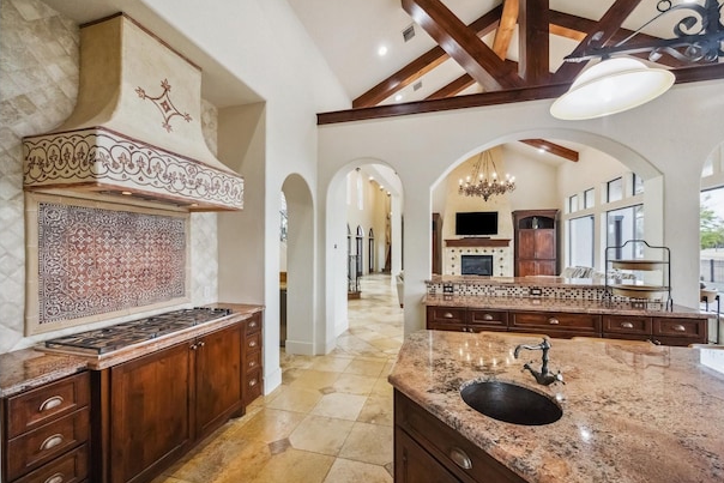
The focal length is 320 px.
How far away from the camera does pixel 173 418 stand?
2136 mm

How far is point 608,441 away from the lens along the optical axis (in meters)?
0.96

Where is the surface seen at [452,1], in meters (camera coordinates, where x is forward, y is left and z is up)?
(4.52, -1.26, 3.32)

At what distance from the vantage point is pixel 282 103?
11.8 feet

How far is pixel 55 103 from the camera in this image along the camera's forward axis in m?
2.06

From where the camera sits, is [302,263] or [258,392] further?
[302,263]

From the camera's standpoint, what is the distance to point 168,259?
9.07ft

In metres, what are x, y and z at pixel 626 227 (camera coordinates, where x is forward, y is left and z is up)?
(6.46, -5.28, 0.28)

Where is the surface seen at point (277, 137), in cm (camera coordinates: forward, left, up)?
(347, 90, 111)

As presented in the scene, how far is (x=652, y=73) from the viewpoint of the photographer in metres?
1.62

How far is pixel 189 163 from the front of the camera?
2283 mm

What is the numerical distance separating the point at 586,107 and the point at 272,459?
10.1 ft

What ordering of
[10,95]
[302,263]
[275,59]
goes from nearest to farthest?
[10,95] < [275,59] < [302,263]

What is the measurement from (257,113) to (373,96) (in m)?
3.32

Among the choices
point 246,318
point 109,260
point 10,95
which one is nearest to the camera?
point 10,95

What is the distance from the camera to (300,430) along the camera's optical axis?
2627 mm

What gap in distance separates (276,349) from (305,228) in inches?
64.6

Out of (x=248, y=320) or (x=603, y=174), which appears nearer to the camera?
(x=248, y=320)

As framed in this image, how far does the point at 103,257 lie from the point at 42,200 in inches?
19.2

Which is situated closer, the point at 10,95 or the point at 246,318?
the point at 10,95

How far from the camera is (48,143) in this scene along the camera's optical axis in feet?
5.88

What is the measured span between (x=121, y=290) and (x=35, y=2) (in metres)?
1.86

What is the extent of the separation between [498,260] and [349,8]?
7464 millimetres
